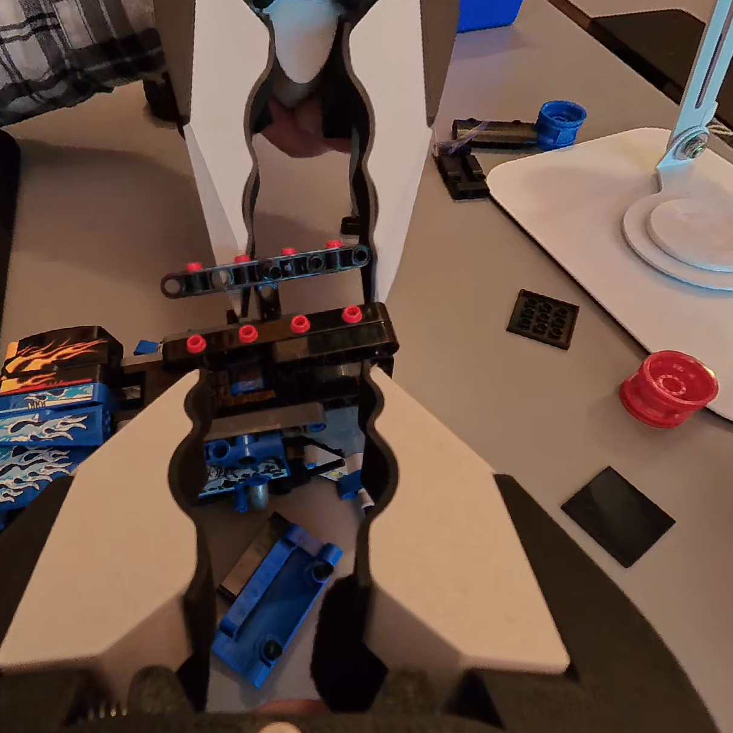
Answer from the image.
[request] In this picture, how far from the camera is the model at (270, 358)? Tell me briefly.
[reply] Approximately 14.6 cm.
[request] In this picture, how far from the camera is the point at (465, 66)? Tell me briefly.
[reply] Approximately 47.0 cm.
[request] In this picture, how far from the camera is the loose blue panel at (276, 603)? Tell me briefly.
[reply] Approximately 17.4 cm.
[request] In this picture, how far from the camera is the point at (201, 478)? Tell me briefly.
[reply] Approximately 10.0 cm.
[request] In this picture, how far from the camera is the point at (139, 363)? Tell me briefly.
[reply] Approximately 16.6 cm.
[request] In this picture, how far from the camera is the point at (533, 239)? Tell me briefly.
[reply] Approximately 33.3 cm.
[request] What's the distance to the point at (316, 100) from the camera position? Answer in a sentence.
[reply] The point at (316, 100) sits about 21.7 cm away.
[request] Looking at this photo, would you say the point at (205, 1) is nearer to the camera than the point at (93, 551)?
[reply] Nope.
